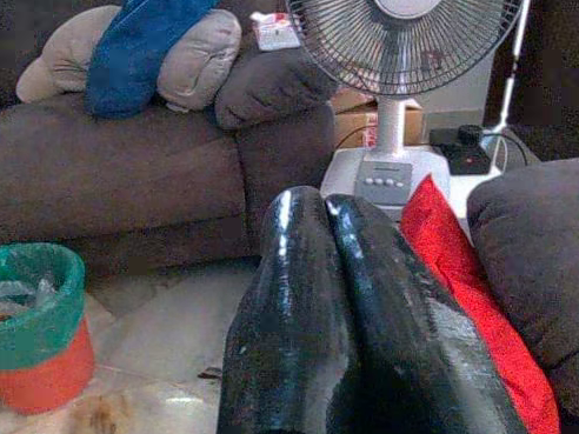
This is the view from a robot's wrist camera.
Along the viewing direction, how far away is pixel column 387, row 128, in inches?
36.9 in
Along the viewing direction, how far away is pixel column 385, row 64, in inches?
30.3 in
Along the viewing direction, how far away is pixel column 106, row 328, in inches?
46.5 in
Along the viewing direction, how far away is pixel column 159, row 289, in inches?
51.0 in
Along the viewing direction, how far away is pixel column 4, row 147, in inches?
42.3 in
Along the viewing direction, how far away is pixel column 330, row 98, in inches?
40.8 in
